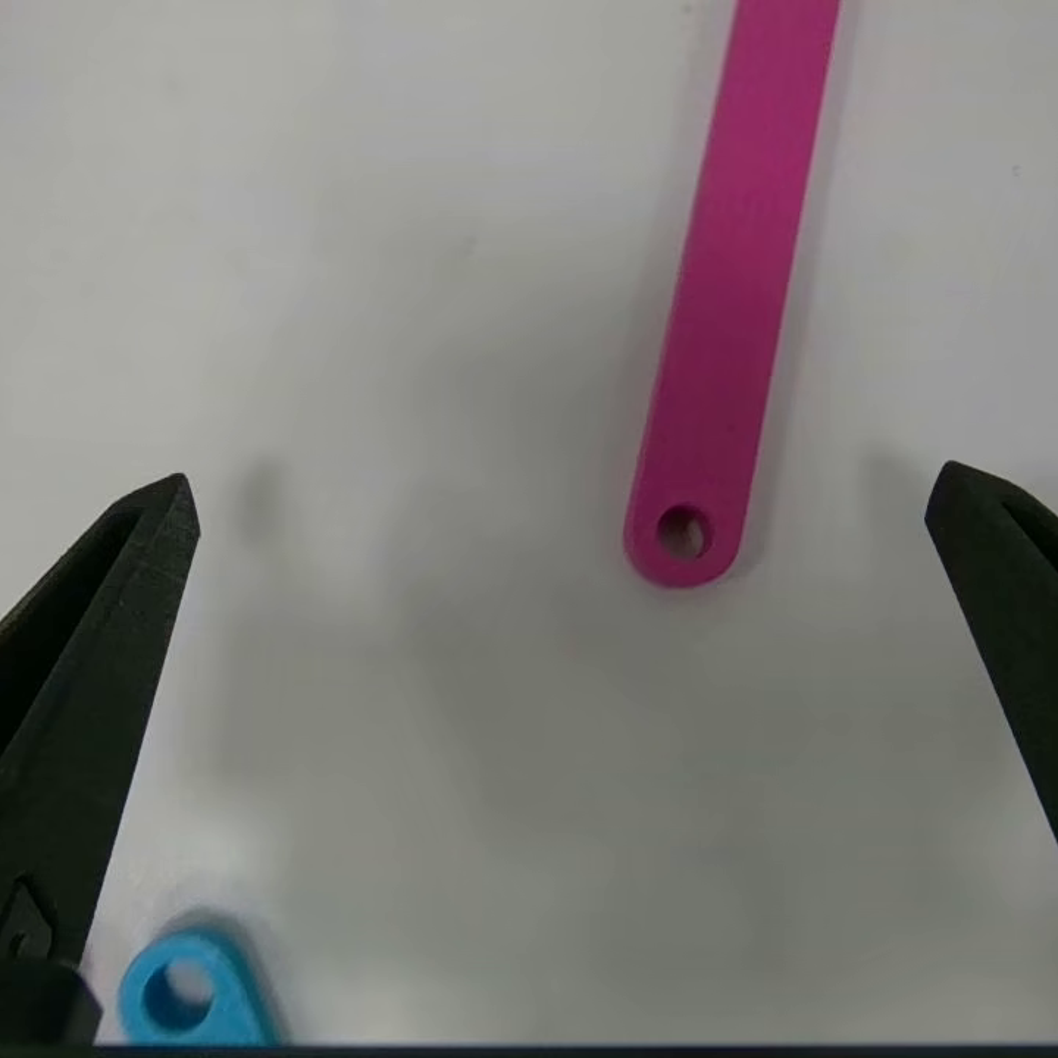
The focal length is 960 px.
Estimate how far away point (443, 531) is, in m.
0.157
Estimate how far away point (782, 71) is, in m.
0.165
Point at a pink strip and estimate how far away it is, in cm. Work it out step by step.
Location: (694, 475)
Opposite edges: (680, 279), (785, 300)
Apparent size = sqrt((785 - 680)**2 + (300 - 279)**2) = 107 px
True size ~ 1.8 cm
Distance = focal length * true size / apparent size = 960 * 1.8 / 107 = 16.1 cm
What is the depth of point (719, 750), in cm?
15.1
